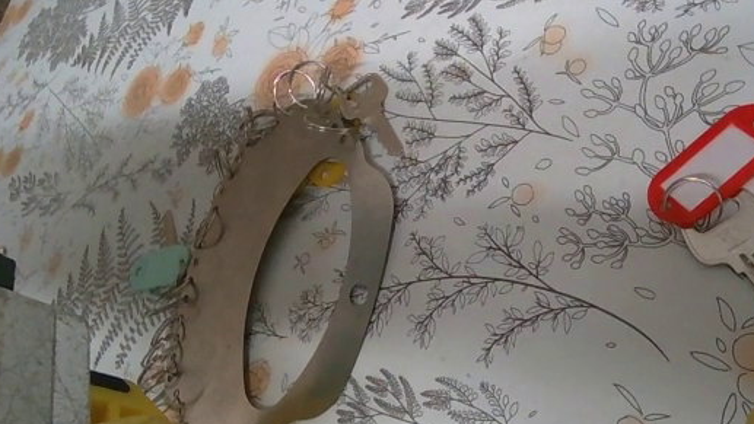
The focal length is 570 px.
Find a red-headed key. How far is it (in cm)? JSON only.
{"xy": [750, 134], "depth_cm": 17.8}
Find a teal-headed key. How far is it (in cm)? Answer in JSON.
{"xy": [158, 271], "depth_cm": 31.3}
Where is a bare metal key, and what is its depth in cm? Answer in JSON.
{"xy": [737, 242], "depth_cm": 17.1}
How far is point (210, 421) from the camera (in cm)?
25.6
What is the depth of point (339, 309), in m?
0.24
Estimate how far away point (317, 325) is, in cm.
24.6
